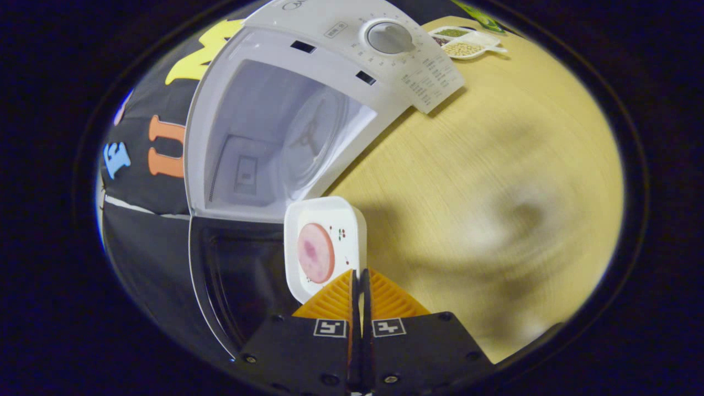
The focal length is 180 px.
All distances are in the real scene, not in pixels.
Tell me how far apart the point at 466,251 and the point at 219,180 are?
432 millimetres

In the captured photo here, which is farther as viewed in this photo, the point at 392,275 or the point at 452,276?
the point at 392,275

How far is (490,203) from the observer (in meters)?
0.131

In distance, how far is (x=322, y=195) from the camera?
13.40 inches

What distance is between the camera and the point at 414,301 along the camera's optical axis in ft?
0.288

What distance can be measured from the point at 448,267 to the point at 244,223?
33.1cm

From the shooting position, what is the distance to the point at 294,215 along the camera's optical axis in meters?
0.242

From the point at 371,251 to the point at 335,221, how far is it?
0.084 metres

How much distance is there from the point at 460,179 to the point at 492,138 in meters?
0.065

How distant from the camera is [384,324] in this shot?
61mm

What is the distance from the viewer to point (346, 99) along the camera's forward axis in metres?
0.251

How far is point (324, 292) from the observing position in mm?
105

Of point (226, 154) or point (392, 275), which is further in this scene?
point (226, 154)

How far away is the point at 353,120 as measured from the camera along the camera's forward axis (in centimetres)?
22.9

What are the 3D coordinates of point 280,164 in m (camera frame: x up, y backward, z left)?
(0.094, -0.408, 0.178)

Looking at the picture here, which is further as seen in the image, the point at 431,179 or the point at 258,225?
the point at 258,225

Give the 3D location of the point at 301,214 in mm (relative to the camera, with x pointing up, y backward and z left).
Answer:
(-25, -241, 71)

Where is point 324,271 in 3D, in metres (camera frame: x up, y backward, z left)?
(-0.097, -0.187, 0.032)

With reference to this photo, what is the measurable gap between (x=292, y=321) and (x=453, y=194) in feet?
0.601

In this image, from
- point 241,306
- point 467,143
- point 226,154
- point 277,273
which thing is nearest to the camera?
point 467,143

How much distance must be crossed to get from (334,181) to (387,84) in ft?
0.694

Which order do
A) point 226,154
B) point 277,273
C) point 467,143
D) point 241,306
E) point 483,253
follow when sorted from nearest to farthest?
point 483,253 < point 467,143 < point 241,306 < point 277,273 < point 226,154

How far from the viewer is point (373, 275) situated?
12.9cm
